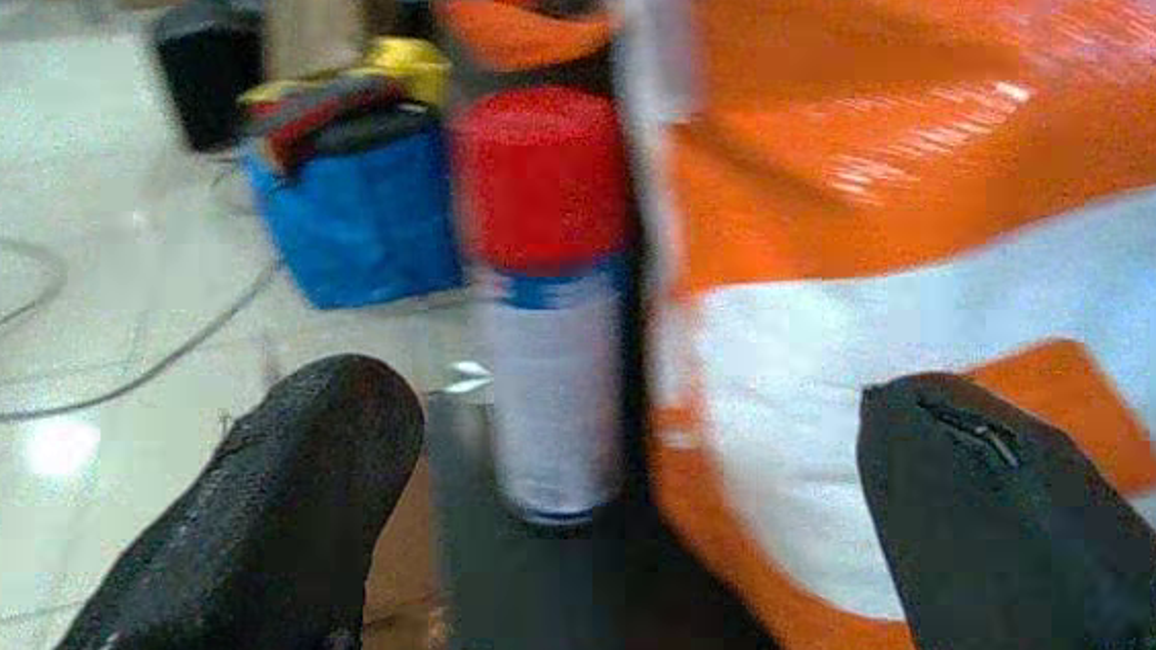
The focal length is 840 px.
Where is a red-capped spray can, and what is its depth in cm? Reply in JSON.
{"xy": [540, 152], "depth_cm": 30.2}
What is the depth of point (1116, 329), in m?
0.212
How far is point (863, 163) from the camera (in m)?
0.209
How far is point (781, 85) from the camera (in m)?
0.218
